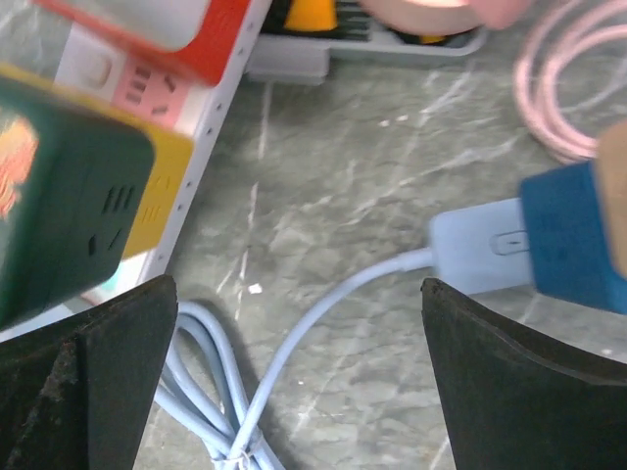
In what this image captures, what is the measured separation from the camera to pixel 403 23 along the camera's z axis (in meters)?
0.21

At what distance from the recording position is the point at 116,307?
10.9 centimetres

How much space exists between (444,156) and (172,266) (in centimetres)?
17.1

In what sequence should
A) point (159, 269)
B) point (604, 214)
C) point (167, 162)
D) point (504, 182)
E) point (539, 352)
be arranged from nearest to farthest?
point (539, 352) < point (604, 214) < point (167, 162) < point (159, 269) < point (504, 182)

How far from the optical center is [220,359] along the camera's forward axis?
0.799 feet

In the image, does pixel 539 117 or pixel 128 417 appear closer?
pixel 128 417

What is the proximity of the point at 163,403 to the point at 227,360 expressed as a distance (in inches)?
1.56

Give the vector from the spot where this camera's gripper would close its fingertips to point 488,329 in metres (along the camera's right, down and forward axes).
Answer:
(0.045, 0.003, -0.054)

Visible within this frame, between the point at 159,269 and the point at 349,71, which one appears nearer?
the point at 159,269

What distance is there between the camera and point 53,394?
8.0 cm

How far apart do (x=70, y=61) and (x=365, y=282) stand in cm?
18.9

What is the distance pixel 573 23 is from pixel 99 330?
0.921 feet

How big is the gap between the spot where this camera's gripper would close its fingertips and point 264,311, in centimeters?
10.6

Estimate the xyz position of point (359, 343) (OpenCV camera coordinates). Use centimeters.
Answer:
(2.6, 6.2, 24.6)

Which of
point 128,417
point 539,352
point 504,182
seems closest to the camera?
point 539,352

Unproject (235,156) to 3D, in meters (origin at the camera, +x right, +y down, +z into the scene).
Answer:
(-0.046, -0.046, 0.250)

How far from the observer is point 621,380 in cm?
6.2

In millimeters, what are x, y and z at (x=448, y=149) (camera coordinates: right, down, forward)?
(77, -49, 243)

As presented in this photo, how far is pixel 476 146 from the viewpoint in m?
0.24

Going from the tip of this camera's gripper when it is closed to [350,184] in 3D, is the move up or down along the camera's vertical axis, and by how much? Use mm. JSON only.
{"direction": "up", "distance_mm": 47}

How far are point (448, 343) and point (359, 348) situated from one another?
0.432 feet

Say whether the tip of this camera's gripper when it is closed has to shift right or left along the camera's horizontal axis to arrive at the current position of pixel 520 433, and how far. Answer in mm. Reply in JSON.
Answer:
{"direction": "right", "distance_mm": 44}

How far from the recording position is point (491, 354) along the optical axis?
0.09m

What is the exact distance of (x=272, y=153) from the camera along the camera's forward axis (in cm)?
24.9

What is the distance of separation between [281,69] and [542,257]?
0.16 metres

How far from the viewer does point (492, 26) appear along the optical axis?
190mm

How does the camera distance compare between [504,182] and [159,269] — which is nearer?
[159,269]
